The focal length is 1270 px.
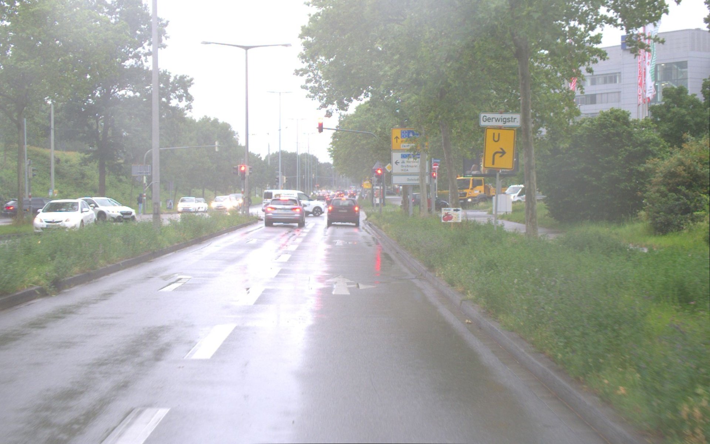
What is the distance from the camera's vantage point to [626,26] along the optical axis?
26.7 metres

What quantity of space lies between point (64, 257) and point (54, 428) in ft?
47.8

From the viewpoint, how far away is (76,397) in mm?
9487

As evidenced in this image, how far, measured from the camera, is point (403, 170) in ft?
217

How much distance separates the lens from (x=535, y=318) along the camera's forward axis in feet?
38.3

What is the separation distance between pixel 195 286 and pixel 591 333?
37.0 feet

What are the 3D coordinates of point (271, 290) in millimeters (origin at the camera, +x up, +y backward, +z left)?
(-1164, -20463, 1303)

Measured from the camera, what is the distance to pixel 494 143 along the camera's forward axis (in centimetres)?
2296

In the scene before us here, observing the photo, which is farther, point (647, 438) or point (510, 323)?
point (510, 323)

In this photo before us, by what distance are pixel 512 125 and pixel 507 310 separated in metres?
8.50

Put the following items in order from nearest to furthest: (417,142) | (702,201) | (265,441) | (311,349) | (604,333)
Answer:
(265,441)
(604,333)
(311,349)
(702,201)
(417,142)

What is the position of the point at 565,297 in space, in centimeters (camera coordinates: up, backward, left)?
(-70, -1118, -188)

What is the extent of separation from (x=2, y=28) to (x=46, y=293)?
40.1 m

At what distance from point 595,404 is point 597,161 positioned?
47.2m

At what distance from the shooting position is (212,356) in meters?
12.4

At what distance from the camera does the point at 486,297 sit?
56.5 feet

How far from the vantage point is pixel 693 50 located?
2214cm

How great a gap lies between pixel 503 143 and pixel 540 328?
1066 cm

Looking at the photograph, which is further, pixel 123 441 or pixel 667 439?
pixel 123 441

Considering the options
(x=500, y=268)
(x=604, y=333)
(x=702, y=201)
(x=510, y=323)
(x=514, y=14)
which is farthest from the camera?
(x=702, y=201)

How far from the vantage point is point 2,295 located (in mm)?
16431

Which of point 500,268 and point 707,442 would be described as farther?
point 500,268

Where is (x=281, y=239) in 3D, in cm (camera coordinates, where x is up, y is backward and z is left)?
(-105, -6058, 338)
